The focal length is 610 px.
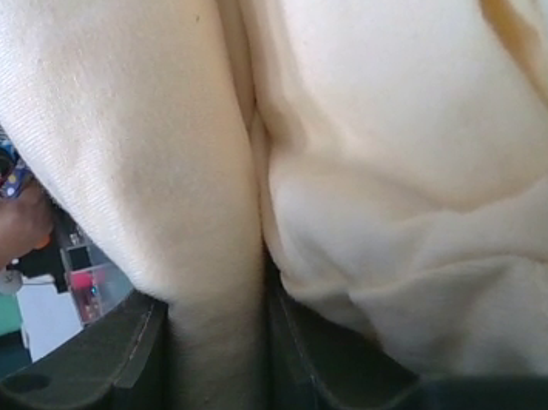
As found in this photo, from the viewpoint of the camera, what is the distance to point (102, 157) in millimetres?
105

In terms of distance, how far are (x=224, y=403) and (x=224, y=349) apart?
10 millimetres

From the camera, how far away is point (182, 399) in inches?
4.42

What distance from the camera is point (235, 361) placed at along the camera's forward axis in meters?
0.114

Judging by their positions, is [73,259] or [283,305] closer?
[283,305]

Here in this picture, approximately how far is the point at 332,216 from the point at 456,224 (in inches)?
0.83

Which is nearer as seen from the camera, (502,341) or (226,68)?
(502,341)

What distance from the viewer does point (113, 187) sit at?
0.105m

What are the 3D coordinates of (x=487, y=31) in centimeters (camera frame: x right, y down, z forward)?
(2.5, -2.1, 7.4)

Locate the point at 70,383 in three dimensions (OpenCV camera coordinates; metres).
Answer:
(-0.025, 0.021, 0.072)

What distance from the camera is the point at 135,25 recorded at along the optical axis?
0.352 feet

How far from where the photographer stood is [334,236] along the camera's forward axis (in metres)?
0.097

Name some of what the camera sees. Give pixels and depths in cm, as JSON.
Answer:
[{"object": "t-shirt", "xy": [399, 47], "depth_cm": 8.5}]

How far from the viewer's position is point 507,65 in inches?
2.89

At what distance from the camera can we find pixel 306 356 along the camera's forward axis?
8.6 cm

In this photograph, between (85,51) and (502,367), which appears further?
(85,51)

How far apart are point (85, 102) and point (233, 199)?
32 mm

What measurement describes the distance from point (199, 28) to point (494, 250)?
0.066 metres
